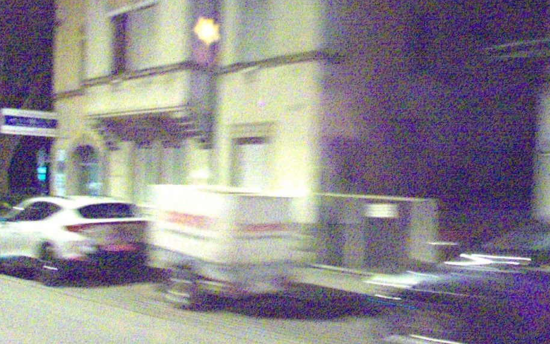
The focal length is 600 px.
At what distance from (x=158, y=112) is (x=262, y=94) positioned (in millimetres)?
2869

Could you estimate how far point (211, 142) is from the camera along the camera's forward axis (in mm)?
14162

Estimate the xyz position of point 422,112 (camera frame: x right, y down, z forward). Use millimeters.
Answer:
(3417, -1318, 13532)

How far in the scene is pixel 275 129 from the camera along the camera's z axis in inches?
494

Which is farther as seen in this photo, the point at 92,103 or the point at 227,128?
the point at 92,103

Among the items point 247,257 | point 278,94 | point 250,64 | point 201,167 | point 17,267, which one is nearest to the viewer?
point 247,257

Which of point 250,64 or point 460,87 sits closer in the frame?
point 250,64

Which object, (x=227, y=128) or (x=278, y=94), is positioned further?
(x=227, y=128)

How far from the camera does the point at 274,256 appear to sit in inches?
318

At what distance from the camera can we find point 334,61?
1198 centimetres

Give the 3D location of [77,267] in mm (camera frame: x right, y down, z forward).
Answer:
(-3176, 1512, 10312)

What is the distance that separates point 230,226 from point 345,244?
430 cm

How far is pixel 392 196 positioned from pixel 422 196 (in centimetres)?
113

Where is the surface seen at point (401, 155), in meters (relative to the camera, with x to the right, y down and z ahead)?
(2.91, -0.39, 13.57)

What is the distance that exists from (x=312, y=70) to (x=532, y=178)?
8216mm

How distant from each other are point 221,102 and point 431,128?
193 inches

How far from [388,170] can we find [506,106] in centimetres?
595

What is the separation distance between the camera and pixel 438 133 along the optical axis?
14593 millimetres

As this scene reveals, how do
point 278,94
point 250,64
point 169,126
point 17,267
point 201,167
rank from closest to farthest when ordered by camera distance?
point 17,267, point 278,94, point 250,64, point 201,167, point 169,126

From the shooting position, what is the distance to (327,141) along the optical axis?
39.1ft

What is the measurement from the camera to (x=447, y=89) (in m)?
14.8

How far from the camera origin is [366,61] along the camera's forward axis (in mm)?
12692

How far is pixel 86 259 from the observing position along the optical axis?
1041 cm
